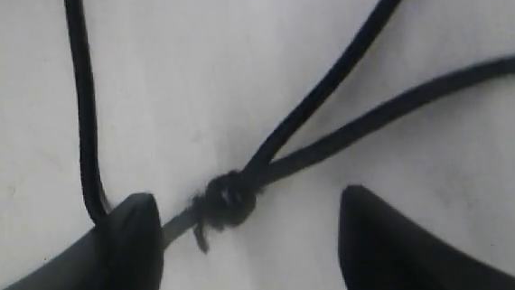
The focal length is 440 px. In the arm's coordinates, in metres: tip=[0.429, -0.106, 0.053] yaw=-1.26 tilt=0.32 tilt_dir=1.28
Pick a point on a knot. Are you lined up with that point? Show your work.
Knot: pixel (227, 199)
Where the gripper would land: (290, 171)
Offset right in the image ≈ -0.026 m
Offset up in the image ≈ -0.014 m
Image right, in the arm's axes = (cos(yaw), sin(yaw)) = (cos(-1.26), sin(-1.26)) = (0.306, -0.952)
Image up, in the arm's axes = (-sin(yaw), cos(yaw)) = (0.952, 0.306)
Move = offset right * image right + offset up * image up = -0.026 * (0.306, -0.952) + (-0.014) * (0.952, 0.306) = (-0.021, 0.020) m
Target = tip + move = (0.429, -0.106) + (-0.021, 0.020) = (0.408, -0.086) m
Length of the move = sqrt((-0.021)^2 + 0.020^2) = 0.029 m
Lined up (within 0.02 m)? 0.029 >= 0.02, so no
